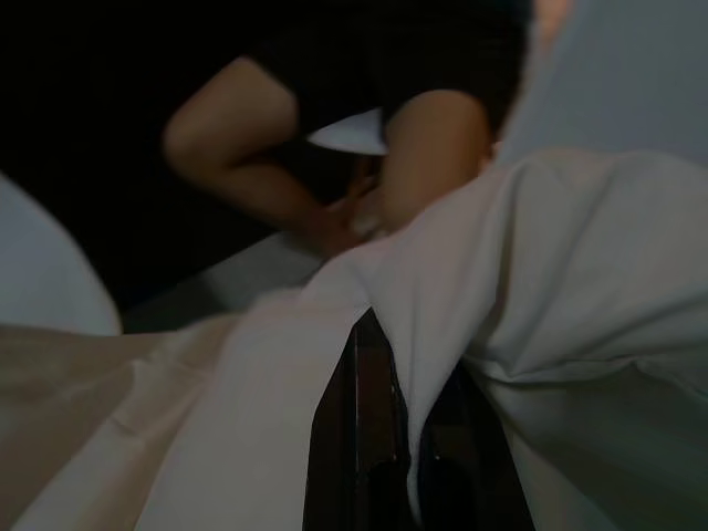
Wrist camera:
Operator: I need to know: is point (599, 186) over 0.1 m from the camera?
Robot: no
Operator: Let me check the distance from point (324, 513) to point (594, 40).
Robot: approx. 0.459 m
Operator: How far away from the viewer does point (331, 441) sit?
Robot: approx. 0.070 m
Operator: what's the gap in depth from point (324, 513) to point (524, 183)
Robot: approx. 0.024 m
